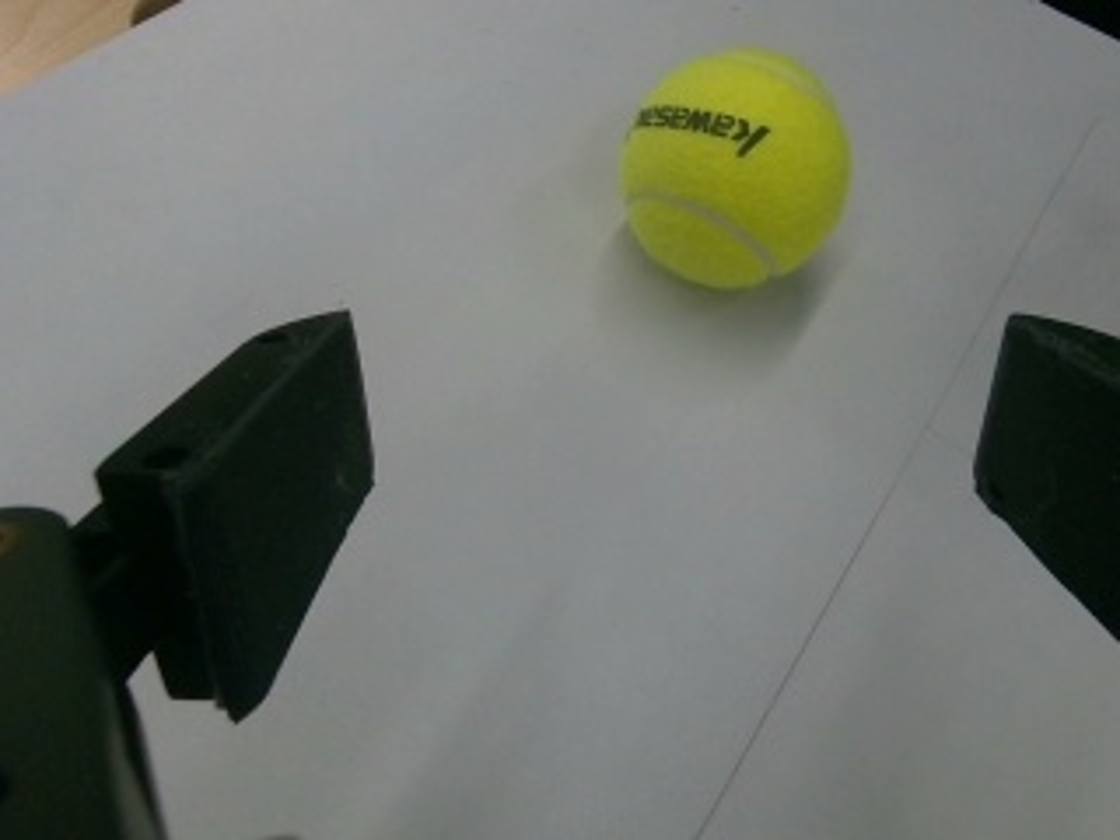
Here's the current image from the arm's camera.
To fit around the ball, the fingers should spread 63 mm.
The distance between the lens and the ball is 195 mm.
